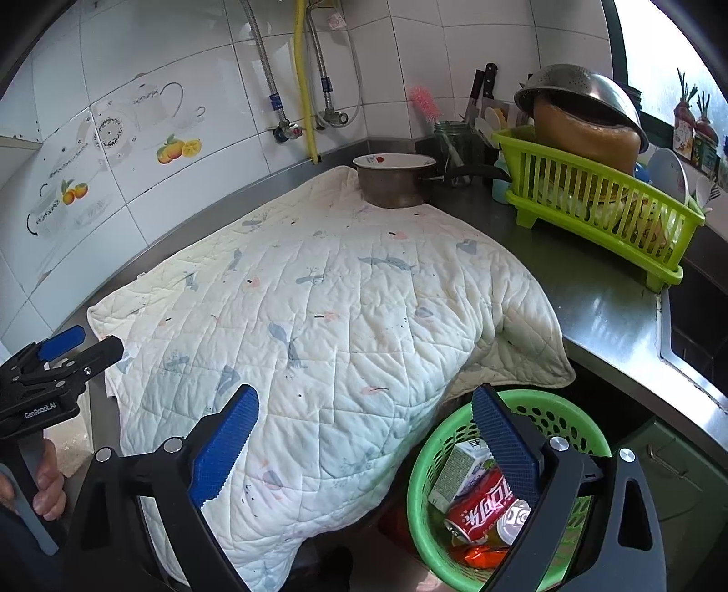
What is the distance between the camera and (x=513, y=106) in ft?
1.715

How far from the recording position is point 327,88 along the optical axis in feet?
1.677

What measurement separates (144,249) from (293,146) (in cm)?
42.2

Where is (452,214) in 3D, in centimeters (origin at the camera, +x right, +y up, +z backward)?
(18.5, 19.8, -53.9)

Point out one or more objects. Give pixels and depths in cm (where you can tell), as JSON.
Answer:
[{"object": "metal pot", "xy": [396, 182], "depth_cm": 52.9}, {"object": "round green perforated basket", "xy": [455, 437], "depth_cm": 33.0}, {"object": "red cola can", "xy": [478, 506], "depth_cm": 26.7}, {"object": "steel counter", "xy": [605, 310]}, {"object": "green dish rack", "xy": [601, 214]}, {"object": "small drink carton", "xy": [460, 469], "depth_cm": 31.8}]

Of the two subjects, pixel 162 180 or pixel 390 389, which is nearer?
pixel 390 389

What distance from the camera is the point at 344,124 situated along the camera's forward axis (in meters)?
0.589

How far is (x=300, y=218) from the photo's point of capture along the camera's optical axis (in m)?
0.623

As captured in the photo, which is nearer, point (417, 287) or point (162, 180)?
point (417, 287)

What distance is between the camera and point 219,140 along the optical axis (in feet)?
1.519

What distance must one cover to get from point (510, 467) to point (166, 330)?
20.98 inches

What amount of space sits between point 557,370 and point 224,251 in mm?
670

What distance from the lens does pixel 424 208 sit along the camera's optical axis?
1.838ft

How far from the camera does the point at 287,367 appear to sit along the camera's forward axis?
0.325 m

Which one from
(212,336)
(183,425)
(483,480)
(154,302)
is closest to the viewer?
(183,425)

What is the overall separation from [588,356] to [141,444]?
60.5cm

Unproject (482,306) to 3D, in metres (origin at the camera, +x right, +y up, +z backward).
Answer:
(0.154, 0.005, -0.338)

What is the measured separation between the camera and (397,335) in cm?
32.7
